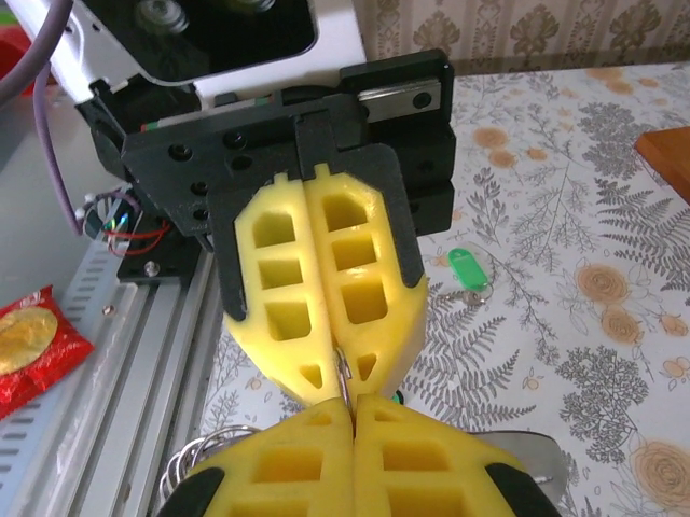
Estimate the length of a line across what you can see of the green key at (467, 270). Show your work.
Actual size ≈ 4.4 cm
Edge pixels: (453, 250), (481, 289)
Size in the image = √((481 − 453)² + (289 − 250)²) = 48 px
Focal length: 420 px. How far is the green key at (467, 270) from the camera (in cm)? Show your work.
Depth = focal length × actual size / size in the image = 420 × 4.4 / 48 = 38.5 cm
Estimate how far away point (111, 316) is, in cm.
36.6
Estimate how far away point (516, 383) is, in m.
0.303
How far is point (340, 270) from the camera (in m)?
0.105
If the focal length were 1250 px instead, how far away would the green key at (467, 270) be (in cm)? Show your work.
Depth = focal length × actual size / size in the image = 1250 × 4.4 / 48 = 114.6 cm
